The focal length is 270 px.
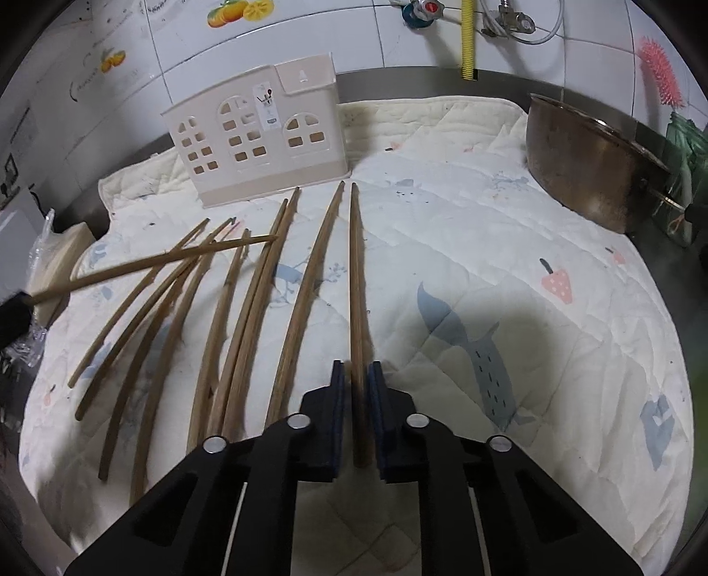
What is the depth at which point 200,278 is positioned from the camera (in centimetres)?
19.8

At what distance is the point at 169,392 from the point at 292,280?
11.1 centimetres

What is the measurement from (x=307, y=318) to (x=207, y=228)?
0.187 m

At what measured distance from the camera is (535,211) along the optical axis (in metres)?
0.192

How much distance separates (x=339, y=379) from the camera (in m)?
0.107

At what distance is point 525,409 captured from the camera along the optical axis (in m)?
0.100

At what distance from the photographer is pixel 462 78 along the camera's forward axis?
26.6cm

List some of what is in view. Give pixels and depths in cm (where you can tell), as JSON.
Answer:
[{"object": "metal pot", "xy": [589, 164]}, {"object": "beige house-shaped utensil holder", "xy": [261, 133], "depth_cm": 22.4}]

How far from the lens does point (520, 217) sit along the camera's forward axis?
18.8 cm

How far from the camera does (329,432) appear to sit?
7.7 centimetres

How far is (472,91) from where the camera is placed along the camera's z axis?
279 millimetres

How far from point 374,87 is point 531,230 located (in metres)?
0.284

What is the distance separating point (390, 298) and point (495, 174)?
20.9cm

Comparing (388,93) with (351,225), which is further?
(388,93)

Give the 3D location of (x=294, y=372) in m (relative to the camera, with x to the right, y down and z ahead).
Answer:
(-0.030, 0.036, 0.134)

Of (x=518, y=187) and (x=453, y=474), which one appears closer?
(x=453, y=474)

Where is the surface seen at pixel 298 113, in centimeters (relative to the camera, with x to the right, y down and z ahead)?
(-5.3, -18.0, 21.2)

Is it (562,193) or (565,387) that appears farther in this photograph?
(562,193)
